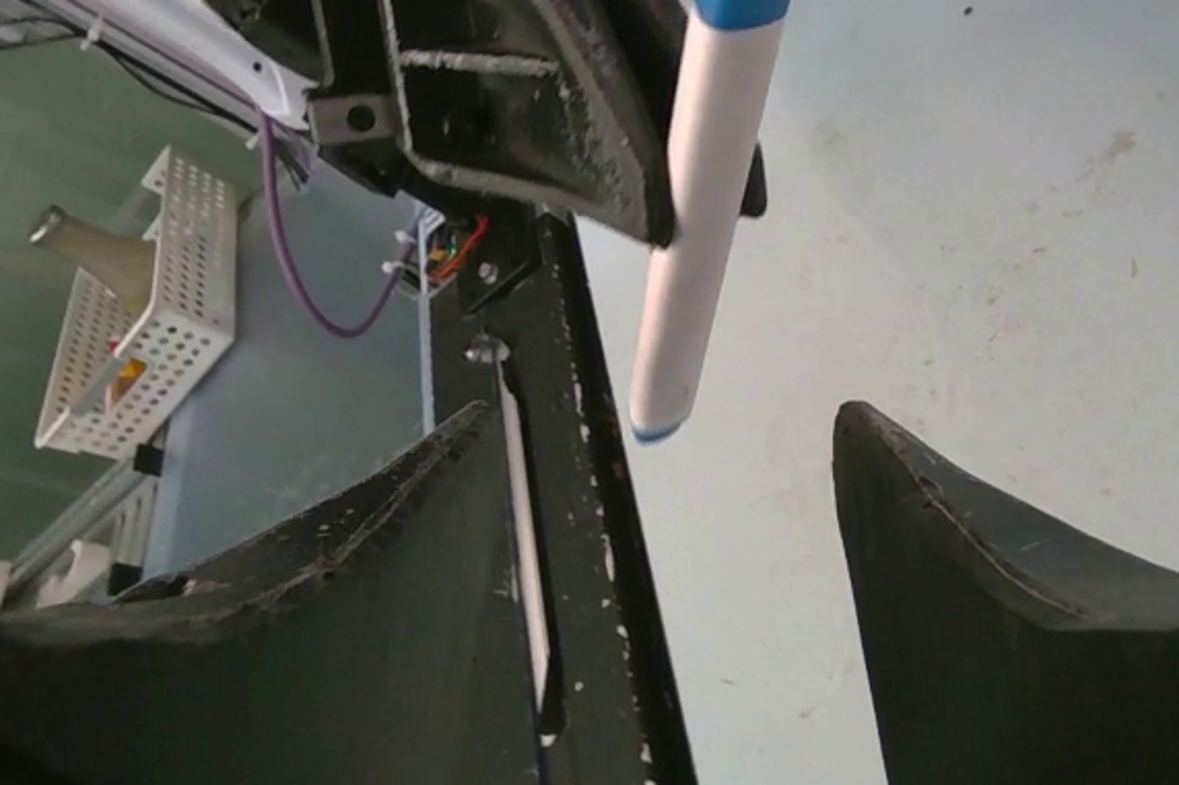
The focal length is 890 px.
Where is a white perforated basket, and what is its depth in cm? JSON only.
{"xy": [180, 332], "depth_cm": 81.2}
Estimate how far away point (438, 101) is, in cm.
18.2
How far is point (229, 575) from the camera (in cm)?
7.9
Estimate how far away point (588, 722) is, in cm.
39.8
